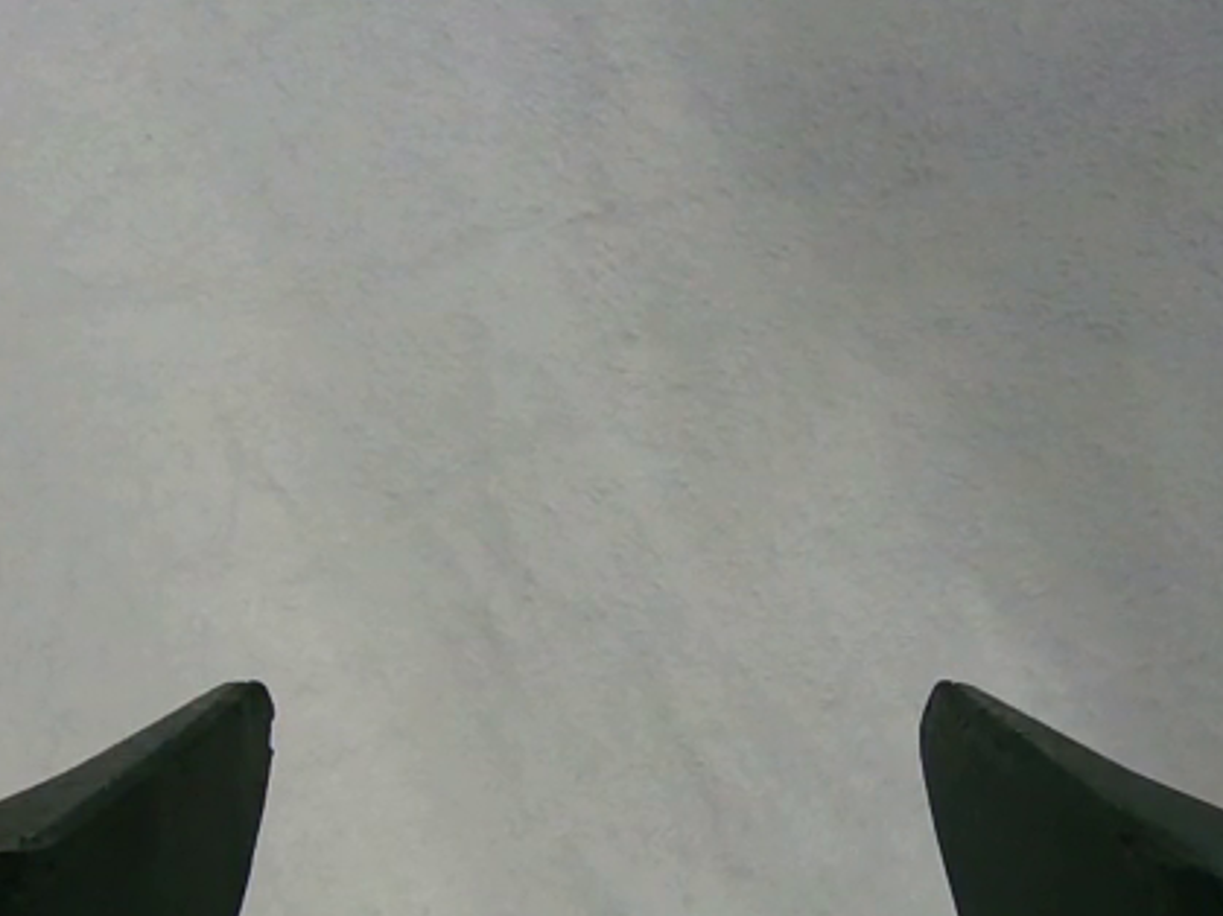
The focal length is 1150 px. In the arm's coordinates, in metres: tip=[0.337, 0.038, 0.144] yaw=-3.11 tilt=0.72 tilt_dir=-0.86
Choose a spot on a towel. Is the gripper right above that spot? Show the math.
Towel: at (626, 371)
Where the gripper would land: (877, 479)
Gap right in the image ≈ -0.063 m
Gap up in the image ≈ 0.020 m
Image right, in the arm's axes = (cos(yaw), sin(yaw)) = (cos(-3.11), sin(-3.11)) = (-1.000, -0.032)
Image up, in the arm's axes = (-sin(yaw), cos(yaw)) = (0.032, -1.000)
Move = gap right × image right + gap up × image up = -0.063 × (-1.000, -0.032) + 0.020 × (0.032, -1.000) = (0.064, -0.018) m
Target = tip + move = (0.337, 0.038) + (0.064, -0.018) = (0.401, 0.020) m
Distance to move = √(0.064² + (-0.018)²) = 0.066 m
Lined up (within 0.02 m)? 0.066 ≥ 0.02, so no
